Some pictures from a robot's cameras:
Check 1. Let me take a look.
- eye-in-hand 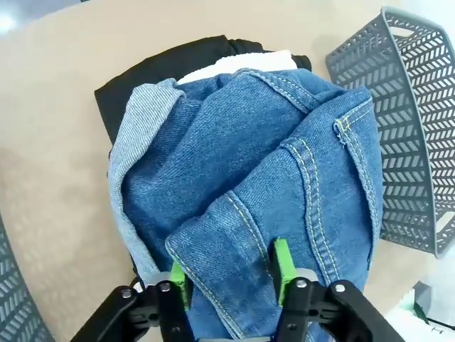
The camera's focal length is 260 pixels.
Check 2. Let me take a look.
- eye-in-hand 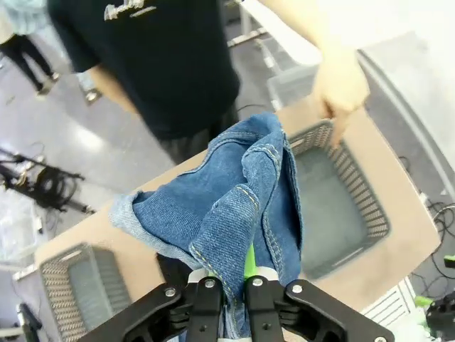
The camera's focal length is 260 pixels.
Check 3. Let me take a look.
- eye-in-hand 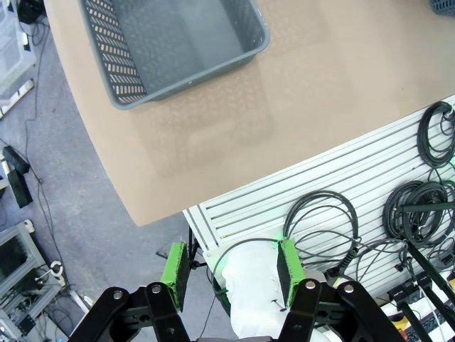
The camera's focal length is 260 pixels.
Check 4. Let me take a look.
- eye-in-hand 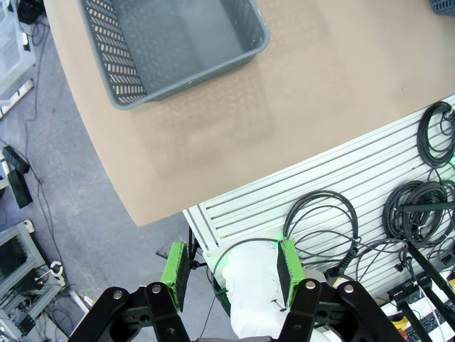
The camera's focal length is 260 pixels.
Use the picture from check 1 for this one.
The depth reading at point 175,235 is 11.3 cm.
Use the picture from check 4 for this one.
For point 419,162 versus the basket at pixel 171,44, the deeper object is point 419,162.
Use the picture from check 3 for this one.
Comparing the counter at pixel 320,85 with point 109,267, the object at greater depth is point 109,267.
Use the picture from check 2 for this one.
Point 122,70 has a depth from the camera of 51.0 cm.
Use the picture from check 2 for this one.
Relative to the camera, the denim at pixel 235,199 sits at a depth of 11.7 cm.
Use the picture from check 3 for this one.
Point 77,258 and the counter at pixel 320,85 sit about 189.1 cm from each other.
